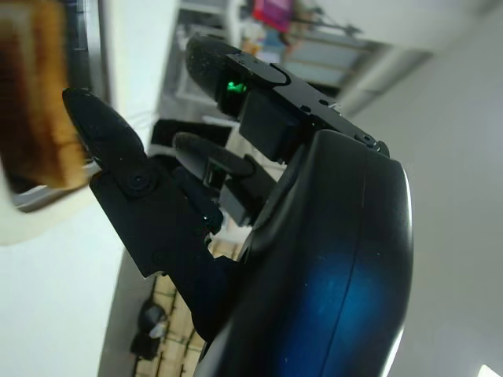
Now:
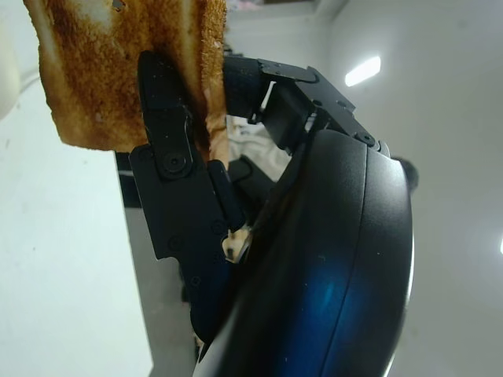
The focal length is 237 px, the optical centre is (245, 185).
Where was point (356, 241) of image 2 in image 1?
on the gripper
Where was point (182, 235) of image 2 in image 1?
on the gripper
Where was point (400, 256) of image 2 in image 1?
on the gripper
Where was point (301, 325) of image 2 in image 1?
on the gripper
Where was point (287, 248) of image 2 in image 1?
on the gripper
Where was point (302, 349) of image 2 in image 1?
on the gripper
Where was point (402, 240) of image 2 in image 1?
on the gripper
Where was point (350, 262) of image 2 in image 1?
on the gripper
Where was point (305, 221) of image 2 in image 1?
on the gripper
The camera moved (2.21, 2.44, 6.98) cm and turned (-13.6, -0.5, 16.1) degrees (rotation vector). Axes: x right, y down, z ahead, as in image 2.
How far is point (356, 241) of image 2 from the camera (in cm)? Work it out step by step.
Match in image 1: it moves with the camera, so can't triangulate
Estimated depth ~ 5.9 cm
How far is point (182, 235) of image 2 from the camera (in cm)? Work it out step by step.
Match in image 1: it moves with the camera, so can't triangulate
Estimated depth ~ 7.1 cm
